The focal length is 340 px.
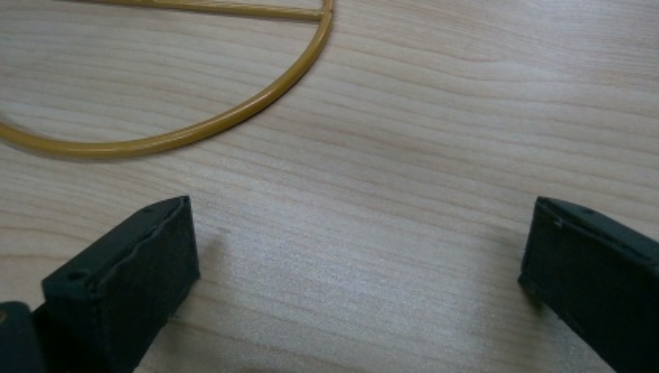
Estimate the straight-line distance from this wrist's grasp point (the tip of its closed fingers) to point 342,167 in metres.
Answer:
0.014

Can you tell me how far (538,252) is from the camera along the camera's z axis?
76 mm

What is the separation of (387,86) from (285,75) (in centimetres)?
4.0

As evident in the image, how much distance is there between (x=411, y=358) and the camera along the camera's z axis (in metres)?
0.088

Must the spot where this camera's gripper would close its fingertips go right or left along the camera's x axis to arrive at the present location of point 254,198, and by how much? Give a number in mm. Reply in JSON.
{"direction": "left", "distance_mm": 33}

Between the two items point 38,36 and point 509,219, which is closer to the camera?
point 509,219

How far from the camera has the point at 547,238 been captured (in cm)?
7.3

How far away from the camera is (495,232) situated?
0.103 m

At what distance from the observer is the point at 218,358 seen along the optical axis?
80 mm

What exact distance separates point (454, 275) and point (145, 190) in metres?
0.100

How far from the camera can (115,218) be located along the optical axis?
0.346ft

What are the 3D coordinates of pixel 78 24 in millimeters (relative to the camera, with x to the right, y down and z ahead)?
(-111, -72, 148)

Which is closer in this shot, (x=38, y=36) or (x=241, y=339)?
(x=241, y=339)

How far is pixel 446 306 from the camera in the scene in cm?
9.3

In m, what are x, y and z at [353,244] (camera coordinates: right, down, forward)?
(0.007, 0.018, 0.102)

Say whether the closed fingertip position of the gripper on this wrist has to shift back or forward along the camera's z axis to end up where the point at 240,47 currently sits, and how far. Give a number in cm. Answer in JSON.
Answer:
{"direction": "forward", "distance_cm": 2.8}

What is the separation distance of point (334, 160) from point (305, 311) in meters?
0.049

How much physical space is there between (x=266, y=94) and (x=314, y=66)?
0.084 ft

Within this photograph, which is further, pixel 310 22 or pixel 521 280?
pixel 310 22

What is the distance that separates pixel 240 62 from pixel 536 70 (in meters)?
0.120

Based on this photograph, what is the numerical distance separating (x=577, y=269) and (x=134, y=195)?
121mm

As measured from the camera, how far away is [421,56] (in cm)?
13.8

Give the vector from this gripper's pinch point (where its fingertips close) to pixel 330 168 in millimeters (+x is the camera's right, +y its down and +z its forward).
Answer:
(-8, -12, 1)

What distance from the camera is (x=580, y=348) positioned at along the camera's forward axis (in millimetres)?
81

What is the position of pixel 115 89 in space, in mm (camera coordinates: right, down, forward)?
(-82, -37, 130)
